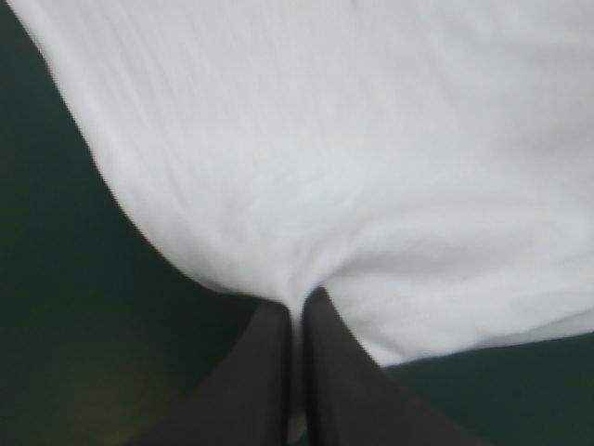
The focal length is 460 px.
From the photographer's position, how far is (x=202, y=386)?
73 mm

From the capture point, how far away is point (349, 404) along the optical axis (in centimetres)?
6.8

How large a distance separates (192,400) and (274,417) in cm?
1.3

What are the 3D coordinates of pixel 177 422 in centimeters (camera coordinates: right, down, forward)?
(-1.6, 3.1, 6.4)

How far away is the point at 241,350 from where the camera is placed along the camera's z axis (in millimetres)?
86

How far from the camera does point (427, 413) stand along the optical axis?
65mm

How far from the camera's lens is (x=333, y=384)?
0.07m

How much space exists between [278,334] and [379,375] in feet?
0.07

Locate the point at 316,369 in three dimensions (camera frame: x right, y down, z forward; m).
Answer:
(0.004, 0.030, 0.082)

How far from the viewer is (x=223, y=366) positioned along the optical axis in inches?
3.19

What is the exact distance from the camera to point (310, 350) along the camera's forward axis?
0.09m

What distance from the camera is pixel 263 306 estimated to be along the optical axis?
0.10 metres

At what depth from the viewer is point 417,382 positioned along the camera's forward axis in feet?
0.65

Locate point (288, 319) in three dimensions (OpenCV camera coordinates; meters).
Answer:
(-0.001, 0.026, 0.101)
